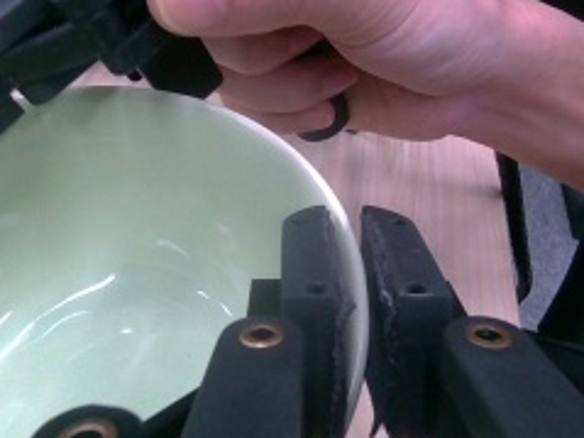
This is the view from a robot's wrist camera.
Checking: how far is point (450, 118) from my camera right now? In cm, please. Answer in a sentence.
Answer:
The picture puts point (450, 118) at a depth of 18.2cm.
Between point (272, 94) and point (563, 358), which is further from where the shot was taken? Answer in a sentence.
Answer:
In terms of distance to the camera, between point (563, 358) and point (272, 94) the larger belongs to point (563, 358).
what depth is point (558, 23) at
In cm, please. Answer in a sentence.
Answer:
From the lens, point (558, 23) is about 16.6cm away.
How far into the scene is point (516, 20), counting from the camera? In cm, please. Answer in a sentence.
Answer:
From the lens, point (516, 20) is about 15.8cm away.
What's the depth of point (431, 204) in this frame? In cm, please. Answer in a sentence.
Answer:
The depth at point (431, 204) is 30.0cm.
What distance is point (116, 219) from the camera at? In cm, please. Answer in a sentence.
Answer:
Looking through the camera, point (116, 219) is about 16.6cm away.
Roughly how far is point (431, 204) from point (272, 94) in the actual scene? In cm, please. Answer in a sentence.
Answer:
Point (431, 204) and point (272, 94) are 16.4cm apart.
